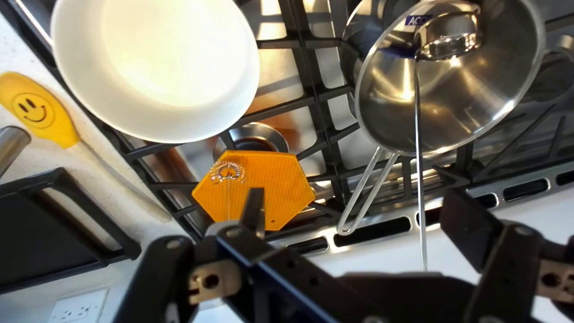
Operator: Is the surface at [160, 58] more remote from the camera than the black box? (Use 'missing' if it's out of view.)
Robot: missing
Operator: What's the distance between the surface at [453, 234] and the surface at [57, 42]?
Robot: Roughly 0.330 m
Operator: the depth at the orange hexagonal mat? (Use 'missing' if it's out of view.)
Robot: Roughly 0.507 m
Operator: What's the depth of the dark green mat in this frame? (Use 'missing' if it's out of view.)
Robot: missing
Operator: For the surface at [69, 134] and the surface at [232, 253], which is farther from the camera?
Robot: The surface at [69, 134]
